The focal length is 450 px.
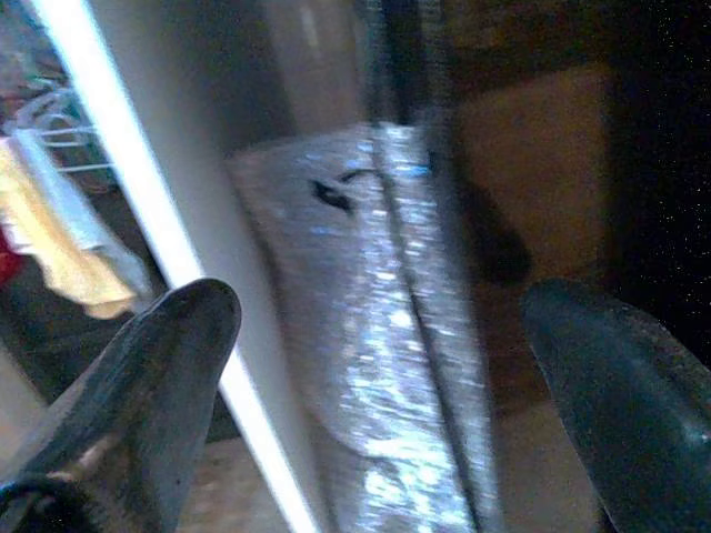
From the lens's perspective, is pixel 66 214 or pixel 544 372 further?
pixel 66 214

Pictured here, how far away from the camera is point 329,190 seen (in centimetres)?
25.5

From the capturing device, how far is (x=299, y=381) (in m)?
0.343

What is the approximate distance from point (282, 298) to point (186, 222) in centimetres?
10.2

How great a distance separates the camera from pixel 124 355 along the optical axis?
2.54 inches

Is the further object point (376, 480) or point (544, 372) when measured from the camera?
point (376, 480)

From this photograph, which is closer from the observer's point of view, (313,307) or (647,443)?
(647,443)

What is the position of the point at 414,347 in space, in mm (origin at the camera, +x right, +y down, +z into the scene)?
(33, 46, 241)

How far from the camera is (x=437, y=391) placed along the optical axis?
0.786 ft

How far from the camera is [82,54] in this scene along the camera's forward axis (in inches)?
7.31

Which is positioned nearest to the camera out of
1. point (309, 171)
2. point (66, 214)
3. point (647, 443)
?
point (647, 443)

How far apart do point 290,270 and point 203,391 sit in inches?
8.94

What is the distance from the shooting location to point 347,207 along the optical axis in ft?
0.846

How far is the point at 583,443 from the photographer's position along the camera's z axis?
80 millimetres

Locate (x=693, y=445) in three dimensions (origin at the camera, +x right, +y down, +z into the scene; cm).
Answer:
(4.3, 2.3, 5.7)

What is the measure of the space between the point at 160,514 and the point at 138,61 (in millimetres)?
225

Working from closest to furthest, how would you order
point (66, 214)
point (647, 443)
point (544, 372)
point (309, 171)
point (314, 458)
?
point (647, 443), point (544, 372), point (309, 171), point (314, 458), point (66, 214)

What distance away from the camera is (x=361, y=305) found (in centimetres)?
27.0

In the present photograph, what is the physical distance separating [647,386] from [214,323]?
0.073 metres

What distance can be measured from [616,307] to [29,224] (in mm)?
714

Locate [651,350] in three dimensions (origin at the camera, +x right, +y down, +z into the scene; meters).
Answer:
(0.045, 0.013, 0.067)

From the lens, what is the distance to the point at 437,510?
0.292 meters

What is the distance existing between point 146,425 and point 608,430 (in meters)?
0.071
